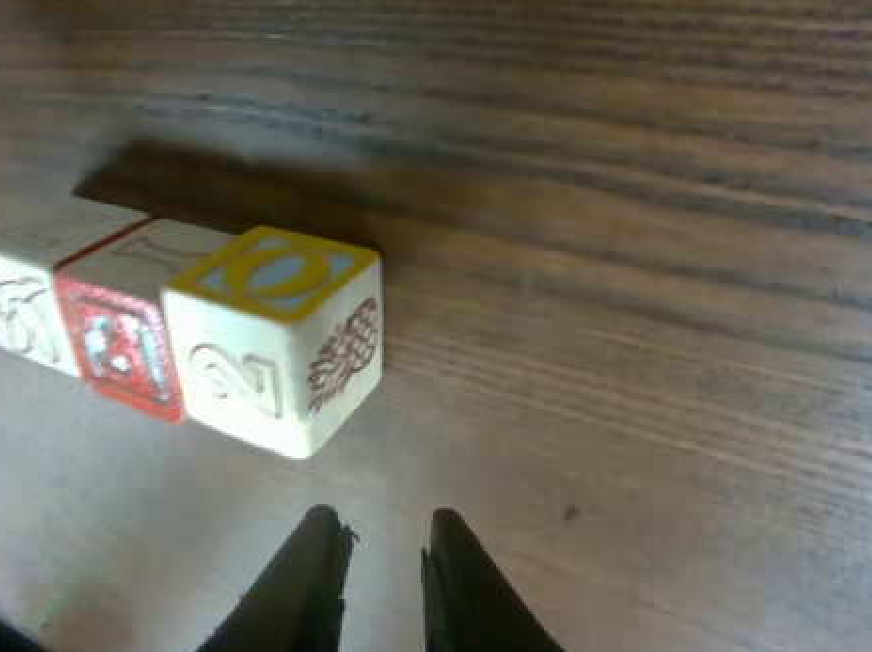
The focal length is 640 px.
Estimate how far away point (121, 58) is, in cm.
13.5
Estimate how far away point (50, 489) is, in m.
0.26
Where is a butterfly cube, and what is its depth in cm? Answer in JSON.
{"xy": [273, 307], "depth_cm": 10.8}
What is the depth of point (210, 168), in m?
0.14
